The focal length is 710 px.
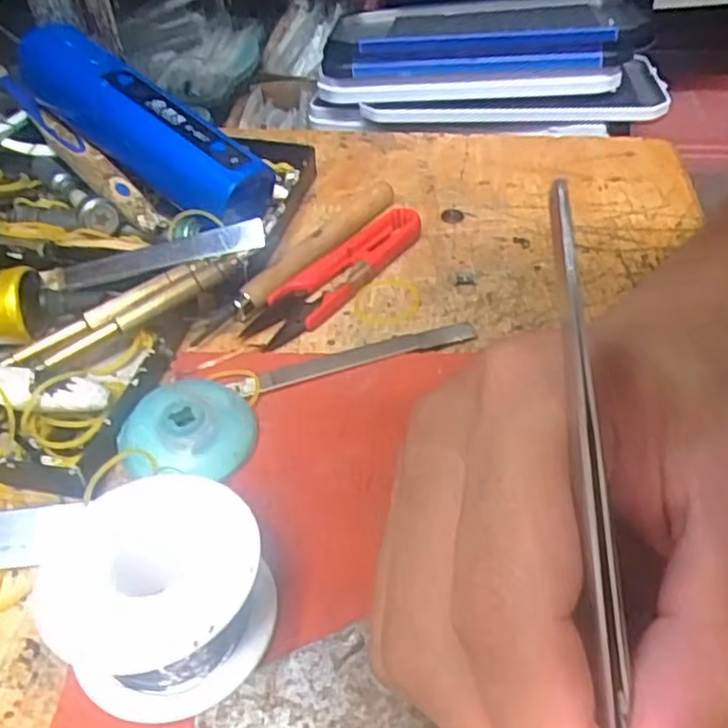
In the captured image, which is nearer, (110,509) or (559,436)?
(559,436)

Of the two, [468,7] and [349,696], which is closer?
[349,696]

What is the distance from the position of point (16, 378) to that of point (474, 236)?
200 mm

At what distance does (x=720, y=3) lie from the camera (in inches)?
17.45

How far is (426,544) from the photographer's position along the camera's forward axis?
0.139 m

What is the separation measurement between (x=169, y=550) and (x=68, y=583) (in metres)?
0.025

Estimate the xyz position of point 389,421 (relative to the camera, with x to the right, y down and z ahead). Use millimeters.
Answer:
(9, 20, 243)

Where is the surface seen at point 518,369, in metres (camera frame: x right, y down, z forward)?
(0.030, 0.001, 0.136)

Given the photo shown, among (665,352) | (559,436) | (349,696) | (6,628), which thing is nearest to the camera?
(559,436)

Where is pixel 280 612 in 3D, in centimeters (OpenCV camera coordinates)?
(-2.3, 6.9, 19.6)

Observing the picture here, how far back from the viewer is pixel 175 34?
65.6cm

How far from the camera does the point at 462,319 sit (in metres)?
0.288

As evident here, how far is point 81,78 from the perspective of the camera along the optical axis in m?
0.312

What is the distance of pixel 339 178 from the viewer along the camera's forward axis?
0.364 metres

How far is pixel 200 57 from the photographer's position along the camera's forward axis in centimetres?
67.9

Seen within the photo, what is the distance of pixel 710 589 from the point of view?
127mm

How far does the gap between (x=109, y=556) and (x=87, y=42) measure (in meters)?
0.258

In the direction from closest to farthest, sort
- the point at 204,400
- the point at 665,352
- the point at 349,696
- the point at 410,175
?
1. the point at 665,352
2. the point at 349,696
3. the point at 204,400
4. the point at 410,175

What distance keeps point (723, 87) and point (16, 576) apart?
1.684 feet

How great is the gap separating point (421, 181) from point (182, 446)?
19.9cm

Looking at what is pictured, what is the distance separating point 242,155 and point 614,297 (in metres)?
0.172

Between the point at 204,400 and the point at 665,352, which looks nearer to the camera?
the point at 665,352

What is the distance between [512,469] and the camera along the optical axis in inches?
4.91
